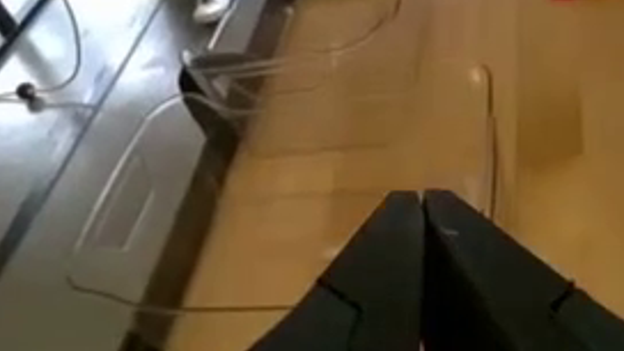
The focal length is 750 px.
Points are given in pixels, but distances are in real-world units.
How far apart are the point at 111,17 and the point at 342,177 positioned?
2.72 meters

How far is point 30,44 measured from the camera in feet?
10.34

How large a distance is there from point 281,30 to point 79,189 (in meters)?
1.70

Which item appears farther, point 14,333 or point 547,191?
point 14,333

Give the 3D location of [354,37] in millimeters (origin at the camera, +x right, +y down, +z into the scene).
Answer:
(41, -133, 709)

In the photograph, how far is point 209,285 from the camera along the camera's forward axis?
0.56 metres

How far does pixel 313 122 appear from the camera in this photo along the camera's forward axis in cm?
64.4

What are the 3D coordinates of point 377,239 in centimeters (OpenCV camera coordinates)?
(0.7, 0.7, 8.5)

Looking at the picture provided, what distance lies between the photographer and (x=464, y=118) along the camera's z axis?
58.2 centimetres

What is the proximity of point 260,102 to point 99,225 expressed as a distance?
18.3 centimetres

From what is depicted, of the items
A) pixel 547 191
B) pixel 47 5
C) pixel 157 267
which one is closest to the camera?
pixel 547 191

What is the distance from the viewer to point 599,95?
21.48 inches

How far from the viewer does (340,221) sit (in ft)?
1.82

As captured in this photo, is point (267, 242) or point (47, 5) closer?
point (267, 242)

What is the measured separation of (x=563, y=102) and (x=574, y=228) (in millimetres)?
121

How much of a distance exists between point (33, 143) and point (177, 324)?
7.307ft

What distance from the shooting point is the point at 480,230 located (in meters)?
0.09

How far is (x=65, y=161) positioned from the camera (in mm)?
2453

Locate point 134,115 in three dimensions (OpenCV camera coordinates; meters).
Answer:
(-0.591, -0.203, 2.511)

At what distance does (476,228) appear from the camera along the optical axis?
3.49 inches

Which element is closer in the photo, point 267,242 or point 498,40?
point 267,242

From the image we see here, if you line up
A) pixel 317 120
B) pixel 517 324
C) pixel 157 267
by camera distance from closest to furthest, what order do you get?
pixel 517 324 → pixel 157 267 → pixel 317 120

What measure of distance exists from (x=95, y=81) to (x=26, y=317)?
40.89 inches
